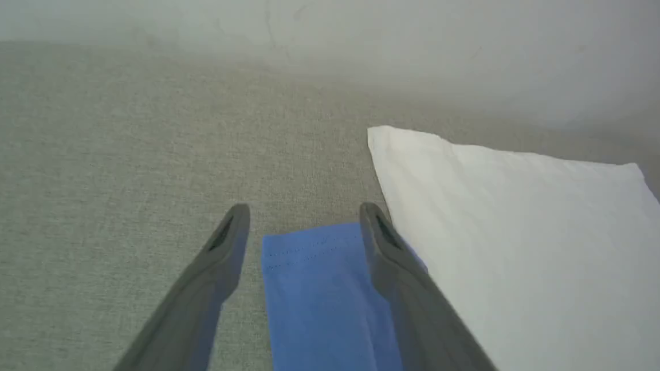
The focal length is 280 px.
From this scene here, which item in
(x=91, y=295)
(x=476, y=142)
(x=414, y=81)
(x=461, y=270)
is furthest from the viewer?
(x=414, y=81)

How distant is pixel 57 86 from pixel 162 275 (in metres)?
0.197

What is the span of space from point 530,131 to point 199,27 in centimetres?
41.2

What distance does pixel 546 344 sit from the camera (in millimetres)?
205

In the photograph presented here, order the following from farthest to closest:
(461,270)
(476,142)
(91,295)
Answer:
(476,142) > (461,270) > (91,295)

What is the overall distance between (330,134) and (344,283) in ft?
0.427

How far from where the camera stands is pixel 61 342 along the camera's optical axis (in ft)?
0.485

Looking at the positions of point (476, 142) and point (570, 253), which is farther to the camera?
point (476, 142)

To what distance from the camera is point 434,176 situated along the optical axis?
0.828 feet

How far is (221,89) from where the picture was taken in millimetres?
258

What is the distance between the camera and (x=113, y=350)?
15.2 centimetres

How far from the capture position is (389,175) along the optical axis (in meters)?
0.241

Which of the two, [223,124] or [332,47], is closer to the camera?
[223,124]

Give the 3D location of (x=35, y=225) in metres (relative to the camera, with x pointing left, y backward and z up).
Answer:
(0.193, -0.169, -0.027)

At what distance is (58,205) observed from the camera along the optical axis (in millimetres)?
177

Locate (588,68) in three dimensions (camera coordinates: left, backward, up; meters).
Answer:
(-0.347, -0.371, 0.156)

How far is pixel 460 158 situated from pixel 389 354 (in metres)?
0.184

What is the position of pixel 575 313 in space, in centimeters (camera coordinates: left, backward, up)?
(-19.0, -22.3, -9.9)

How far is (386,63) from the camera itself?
366 millimetres

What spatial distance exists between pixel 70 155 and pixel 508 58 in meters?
0.475

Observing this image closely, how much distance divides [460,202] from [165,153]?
0.244 metres

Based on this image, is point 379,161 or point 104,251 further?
point 379,161

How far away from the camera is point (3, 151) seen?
7.21 inches
